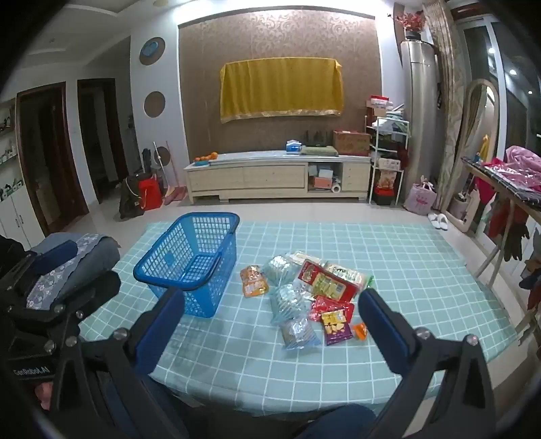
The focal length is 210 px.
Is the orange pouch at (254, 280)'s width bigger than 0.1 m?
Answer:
No
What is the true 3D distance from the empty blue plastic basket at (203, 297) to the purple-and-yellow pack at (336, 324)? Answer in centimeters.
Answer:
25.8 cm
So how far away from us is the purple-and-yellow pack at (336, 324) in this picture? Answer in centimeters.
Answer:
35.4 cm
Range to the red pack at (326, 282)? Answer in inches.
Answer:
17.0 in
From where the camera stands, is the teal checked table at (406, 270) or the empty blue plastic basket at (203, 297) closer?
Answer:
The empty blue plastic basket
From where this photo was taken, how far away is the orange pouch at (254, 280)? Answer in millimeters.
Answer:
477 mm
